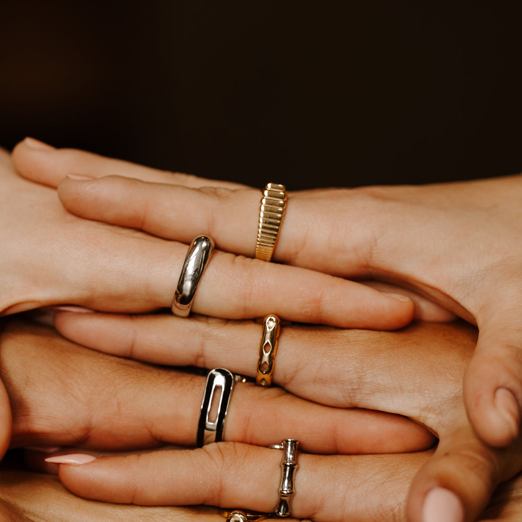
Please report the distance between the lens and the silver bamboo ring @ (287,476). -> 0.246 meters.
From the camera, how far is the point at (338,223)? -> 0.266 meters.
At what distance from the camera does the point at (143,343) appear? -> 0.274 meters.
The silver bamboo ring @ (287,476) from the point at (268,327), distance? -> 0.040 meters.
